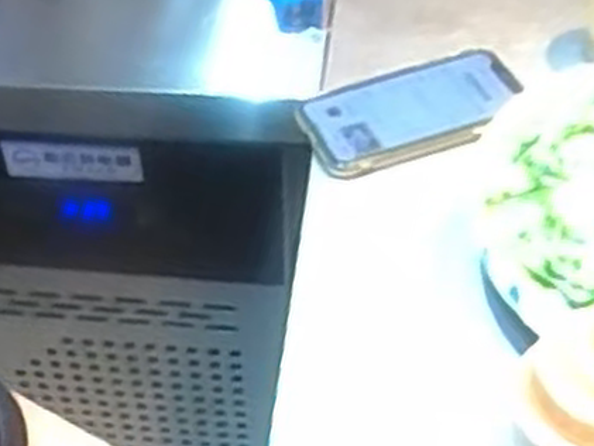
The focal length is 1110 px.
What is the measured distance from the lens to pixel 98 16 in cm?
85.0

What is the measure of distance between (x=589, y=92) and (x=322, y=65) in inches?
8.44

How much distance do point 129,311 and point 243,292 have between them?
4.29 inches

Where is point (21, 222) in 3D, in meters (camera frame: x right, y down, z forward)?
(-0.230, -0.001, 0.911)

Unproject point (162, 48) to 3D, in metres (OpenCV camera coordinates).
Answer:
(-0.100, -0.130, 0.824)

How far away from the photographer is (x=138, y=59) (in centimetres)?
80.7

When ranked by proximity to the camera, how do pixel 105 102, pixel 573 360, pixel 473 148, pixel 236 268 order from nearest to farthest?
pixel 573 360 < pixel 473 148 < pixel 105 102 < pixel 236 268

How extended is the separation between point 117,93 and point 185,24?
0.089 m

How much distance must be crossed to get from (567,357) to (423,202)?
0.920ft

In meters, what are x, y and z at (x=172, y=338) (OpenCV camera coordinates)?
(-0.114, 0.106, 1.012)

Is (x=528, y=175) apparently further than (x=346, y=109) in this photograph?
No

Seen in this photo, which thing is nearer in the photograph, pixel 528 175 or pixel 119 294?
pixel 528 175

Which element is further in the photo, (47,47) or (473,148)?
(47,47)

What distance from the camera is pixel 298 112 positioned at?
760mm

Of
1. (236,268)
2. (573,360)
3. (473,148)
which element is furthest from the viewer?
(236,268)

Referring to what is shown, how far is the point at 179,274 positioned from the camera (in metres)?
0.948

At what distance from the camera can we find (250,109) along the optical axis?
31.17 inches

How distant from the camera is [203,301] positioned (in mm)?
975

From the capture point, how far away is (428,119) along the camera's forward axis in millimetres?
753

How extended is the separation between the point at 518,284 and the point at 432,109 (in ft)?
0.640

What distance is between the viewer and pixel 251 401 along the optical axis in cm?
105.9

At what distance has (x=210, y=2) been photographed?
2.760 ft

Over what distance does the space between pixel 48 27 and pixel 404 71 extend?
0.275 meters
